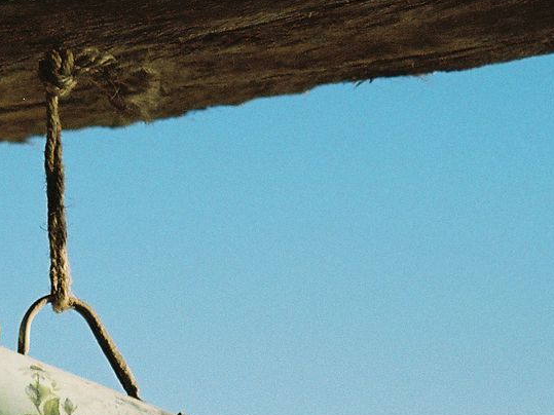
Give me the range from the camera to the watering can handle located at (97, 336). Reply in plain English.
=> The camera's distance to the watering can handle located at (97, 336) comes out to 133cm.
